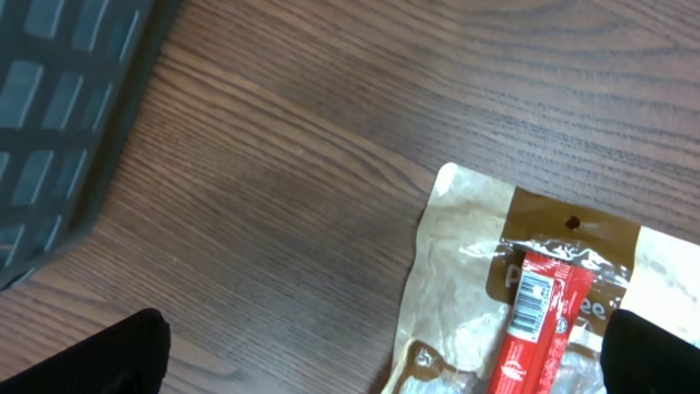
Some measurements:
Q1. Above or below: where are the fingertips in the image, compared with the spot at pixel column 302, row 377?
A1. above

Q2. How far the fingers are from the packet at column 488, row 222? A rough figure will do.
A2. around 16 cm

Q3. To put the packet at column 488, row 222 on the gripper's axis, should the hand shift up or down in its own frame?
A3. down

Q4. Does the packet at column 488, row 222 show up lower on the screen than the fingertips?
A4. no

